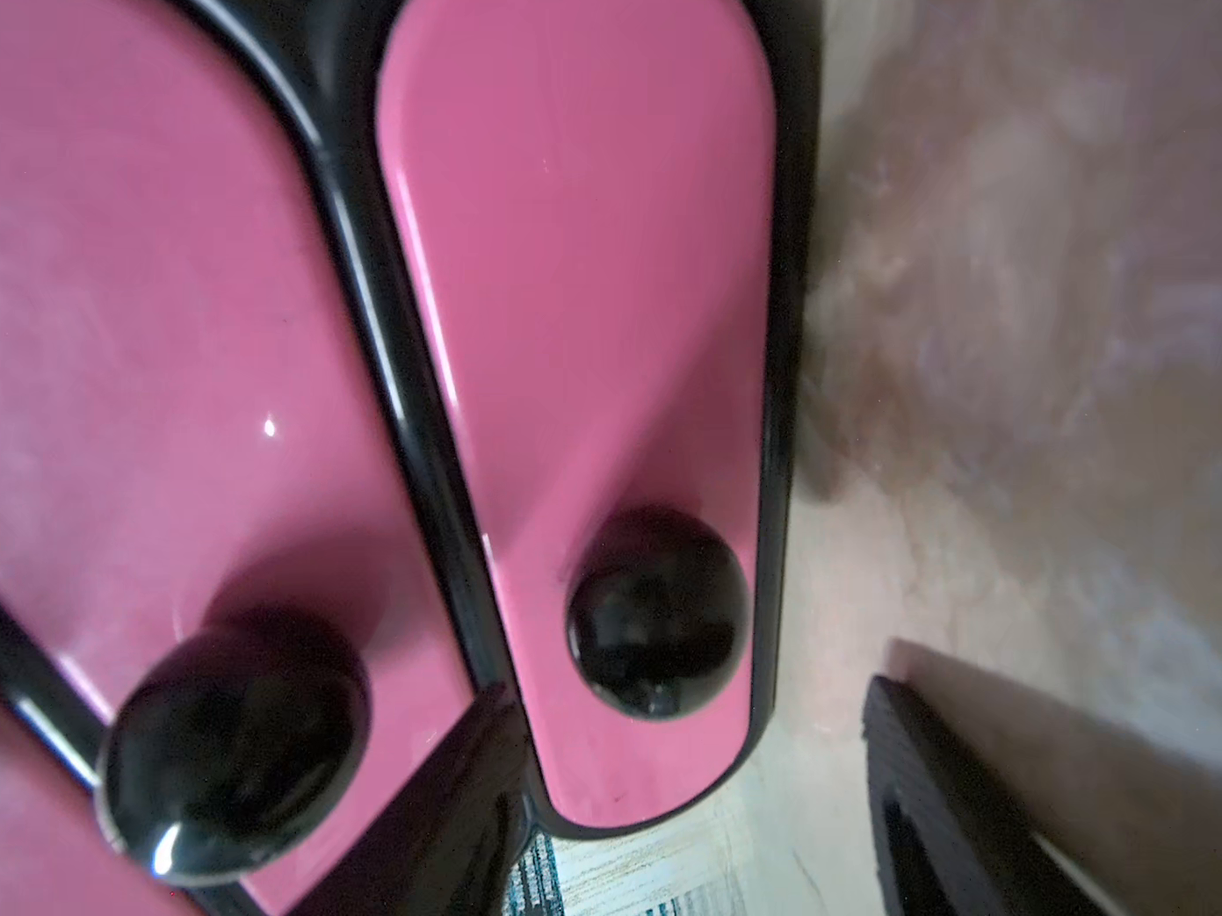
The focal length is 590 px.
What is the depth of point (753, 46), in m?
0.069
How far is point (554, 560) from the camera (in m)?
0.096
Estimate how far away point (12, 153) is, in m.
0.057
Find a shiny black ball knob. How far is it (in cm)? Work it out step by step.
Pixel: (660, 602)
Edges: (578, 583), (743, 648)
Size in the image = sqrt((743 - 578)^2 + (648 - 583)^2) = 177 px
Physical size: about 2.6 cm
Distance = focal length * physical size / size in the image = 590 * 2.6 / 177 = 8.7 cm
